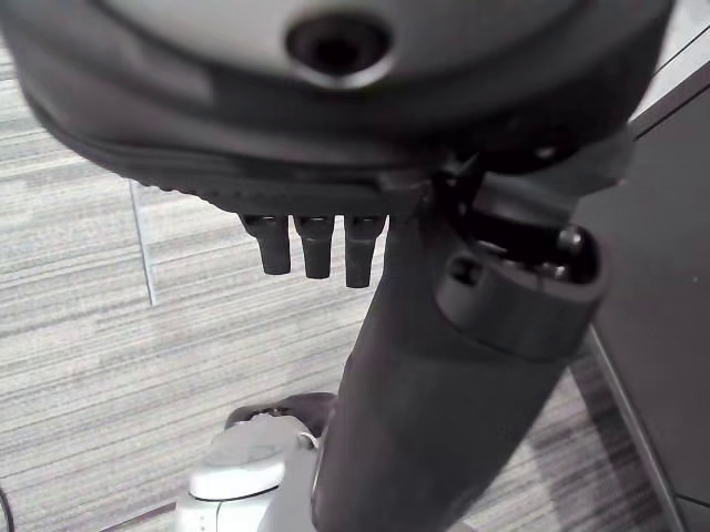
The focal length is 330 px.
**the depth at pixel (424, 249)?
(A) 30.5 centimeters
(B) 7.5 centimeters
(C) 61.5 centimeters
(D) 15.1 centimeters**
B

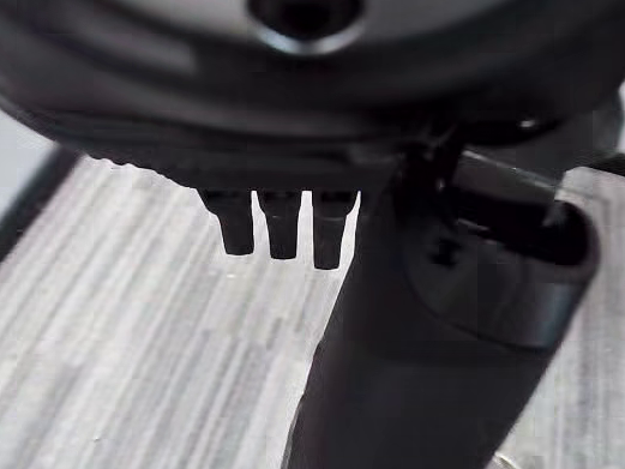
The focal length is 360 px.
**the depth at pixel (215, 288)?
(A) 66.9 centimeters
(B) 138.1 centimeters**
A

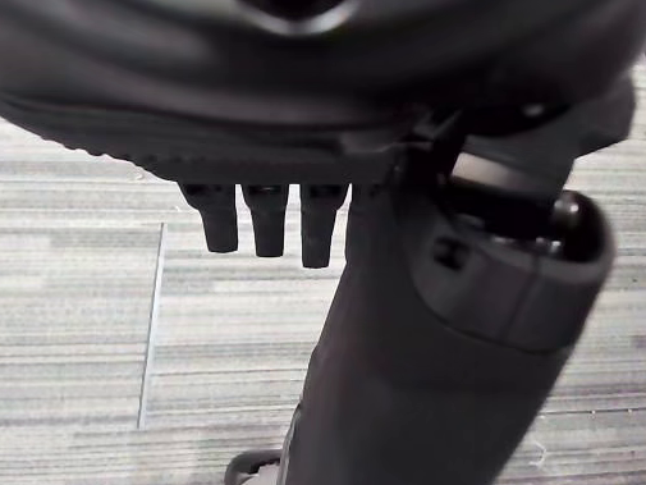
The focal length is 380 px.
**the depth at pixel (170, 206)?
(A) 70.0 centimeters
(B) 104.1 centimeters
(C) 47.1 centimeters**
A

